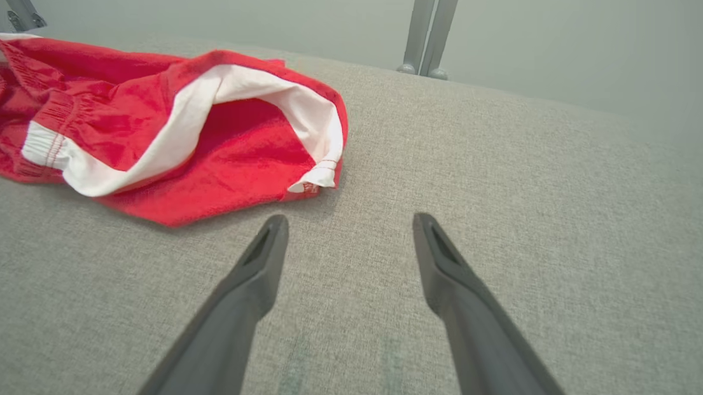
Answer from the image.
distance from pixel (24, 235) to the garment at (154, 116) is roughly 4.7 inches
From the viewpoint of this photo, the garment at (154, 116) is 9.1 inches away.
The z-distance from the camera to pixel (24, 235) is 7.8 inches.
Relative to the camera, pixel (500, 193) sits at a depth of 9.9 inches.
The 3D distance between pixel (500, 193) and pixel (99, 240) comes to 11.5 inches.
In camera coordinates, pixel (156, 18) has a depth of 27.7 inches.
